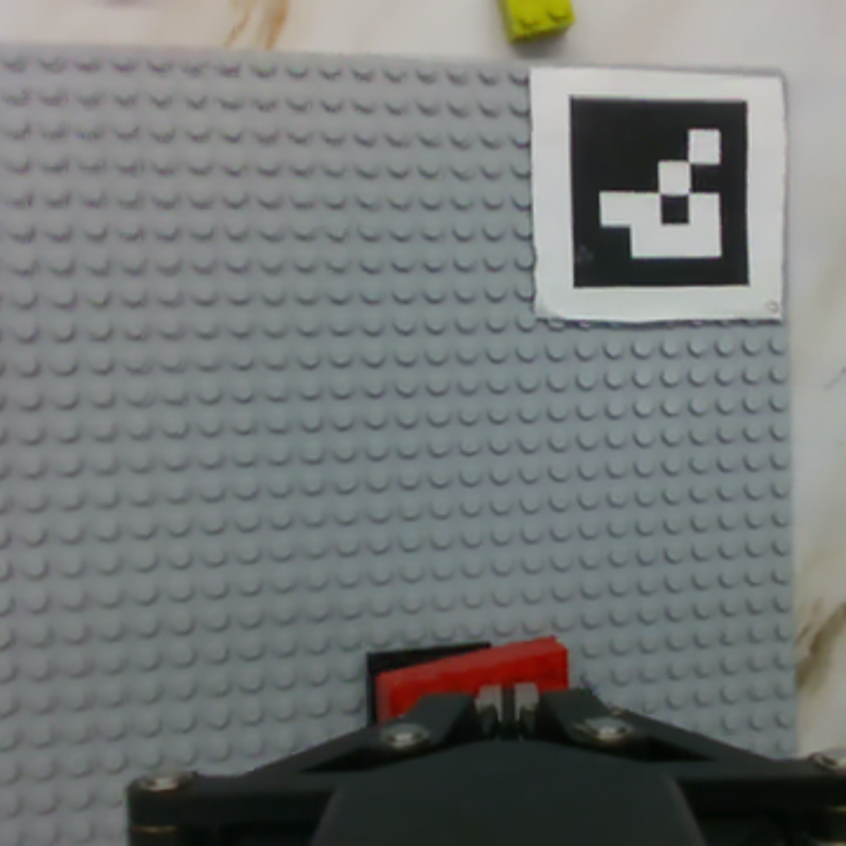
[request] From the camera's view, the space between the baseplate and the red Lego brick at <508, 666> lies on which side of the baseplate, right or left?
[reply] right
[request] If you subtract the horizontal image position of the red Lego brick at <508, 666> from that of the baseplate, measured from the left edge, is the result positive?
[reply] no
